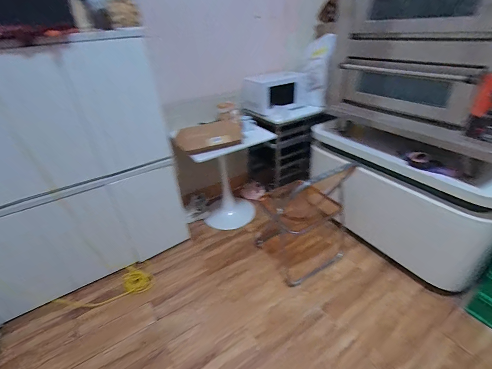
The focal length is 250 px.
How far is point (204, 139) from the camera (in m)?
1.533
